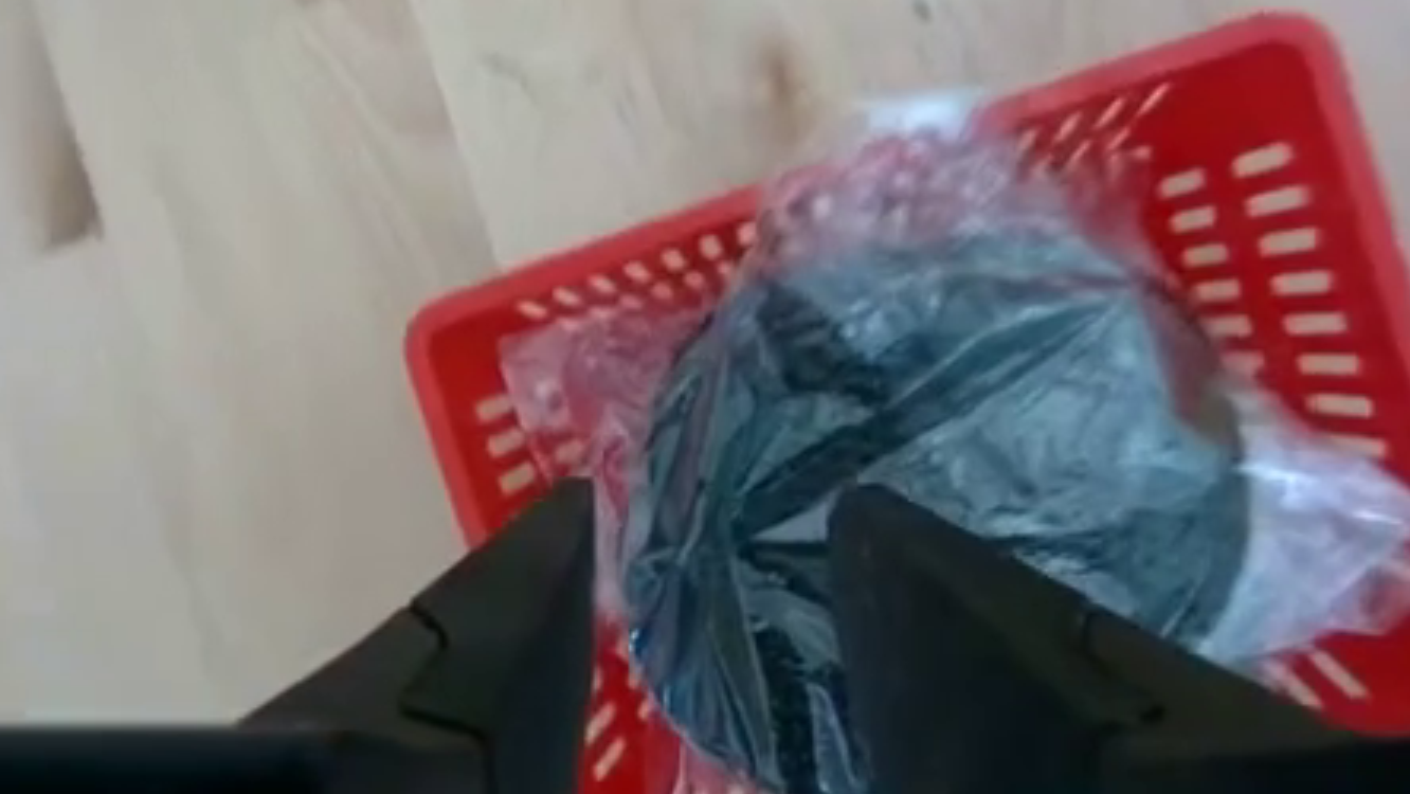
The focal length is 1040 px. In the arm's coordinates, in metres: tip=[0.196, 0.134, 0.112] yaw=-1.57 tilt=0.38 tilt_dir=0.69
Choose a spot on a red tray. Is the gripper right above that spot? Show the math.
Red tray: pixel (493, 338)
Spot straight below the gripper: (759, 454)
Offset right in the picture ≈ -0.050 m
Offset up in the picture ≈ 0.015 m
Picture right, in the arm's axes = (cos(yaw), sin(yaw)) = (cos(-1.57), sin(-1.57)) = (0.001, -1.000)
Picture up, in the arm's axes = (-sin(yaw), cos(yaw)) = (1.000, 0.001)
Move = offset right × picture right + offset up × picture up = -0.050 × (0.001, -1.000) + 0.015 × (1.000, 0.001) = (0.015, 0.050) m
New position = tip + move = (0.196, 0.134) + (0.015, 0.050) = (0.211, 0.184) m
Distance to move = √(0.015² + 0.050²) = 0.052 m
Lined up (within 0.02 m)? 0.052 ≥ 0.02, so no
